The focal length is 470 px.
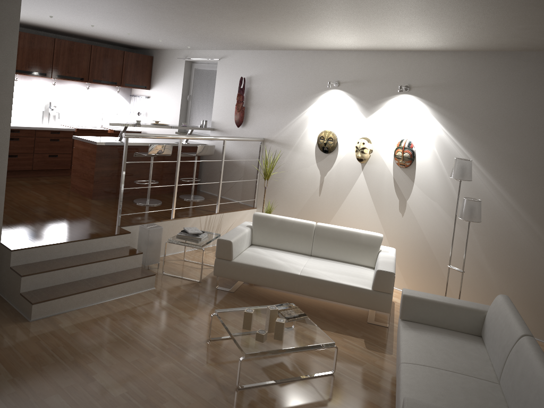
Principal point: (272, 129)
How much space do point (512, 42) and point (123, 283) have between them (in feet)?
14.1

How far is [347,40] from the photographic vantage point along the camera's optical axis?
524cm

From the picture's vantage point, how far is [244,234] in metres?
5.05

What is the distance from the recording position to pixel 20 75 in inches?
300

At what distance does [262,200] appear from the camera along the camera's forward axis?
22.5ft

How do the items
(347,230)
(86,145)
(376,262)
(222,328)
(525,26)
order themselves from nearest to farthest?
1. (525,26)
2. (222,328)
3. (376,262)
4. (347,230)
5. (86,145)

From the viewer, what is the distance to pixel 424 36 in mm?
4486

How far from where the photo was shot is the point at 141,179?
6862 millimetres

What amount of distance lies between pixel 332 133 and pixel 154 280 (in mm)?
2835

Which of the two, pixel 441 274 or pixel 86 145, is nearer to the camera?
pixel 441 274

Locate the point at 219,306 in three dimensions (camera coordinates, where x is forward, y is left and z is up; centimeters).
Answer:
(448, 50, -170)

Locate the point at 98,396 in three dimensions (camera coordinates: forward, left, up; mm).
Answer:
(2973, 1112, -1703)

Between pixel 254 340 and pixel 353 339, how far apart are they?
45.6 inches

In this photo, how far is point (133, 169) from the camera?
6.73 meters

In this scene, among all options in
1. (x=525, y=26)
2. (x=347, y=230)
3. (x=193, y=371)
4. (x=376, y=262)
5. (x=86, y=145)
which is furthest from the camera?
(x=86, y=145)

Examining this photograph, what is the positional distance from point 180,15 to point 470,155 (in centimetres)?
340

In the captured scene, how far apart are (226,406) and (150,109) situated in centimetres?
647

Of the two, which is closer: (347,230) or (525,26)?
(525,26)

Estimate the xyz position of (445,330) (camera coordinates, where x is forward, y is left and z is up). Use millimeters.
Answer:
(3588, -1342, -1551)

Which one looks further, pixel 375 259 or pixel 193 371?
pixel 375 259

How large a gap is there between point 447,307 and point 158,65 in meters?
6.63

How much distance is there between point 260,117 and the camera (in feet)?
22.8

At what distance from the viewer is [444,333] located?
139 inches
